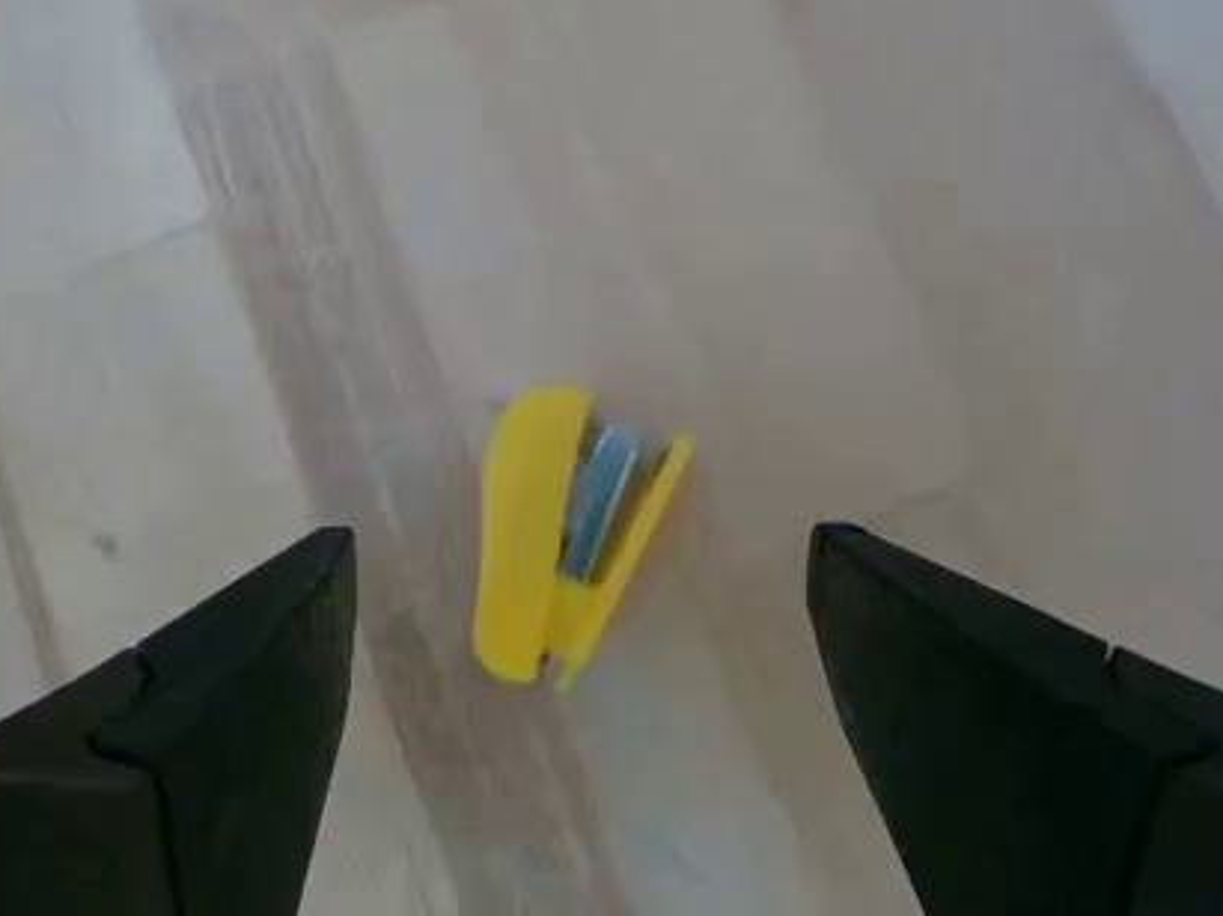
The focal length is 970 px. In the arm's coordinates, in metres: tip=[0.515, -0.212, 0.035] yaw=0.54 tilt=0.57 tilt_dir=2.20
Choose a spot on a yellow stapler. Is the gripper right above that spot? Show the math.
Yellow stapler: pixel (578, 480)
Going straight down, the gripper lands at: (576, 564)
Gap right in the image: about 0.000 m
Gap up in the image: about 0.012 m
Image right, in the arm's axes = (cos(yaw), sin(yaw)) = (cos(0.54), sin(0.54)) = (0.858, 0.514)
Image up, in the arm's axes = (-sin(yaw), cos(yaw)) = (-0.514, 0.858)
Move = gap right * image right + gap up * image up = 0.000 * (0.858, 0.514) + 0.012 * (-0.514, 0.858) = (-0.006, 0.010) m
Target = tip + move = (0.515, -0.212) + (-0.006, 0.010) = (0.509, -0.202) m
Distance to move = sqrt((-0.006)^2 + 0.010^2) = 0.012 m
Lined up (within 0.02 m)? 0.012 < 0.02, so yes
